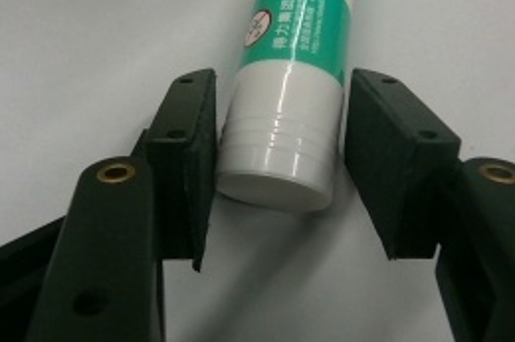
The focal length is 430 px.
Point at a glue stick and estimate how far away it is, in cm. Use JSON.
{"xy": [278, 153], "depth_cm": 8.7}
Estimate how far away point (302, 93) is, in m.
0.091
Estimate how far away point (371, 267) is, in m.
0.099
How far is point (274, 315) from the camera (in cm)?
9.5
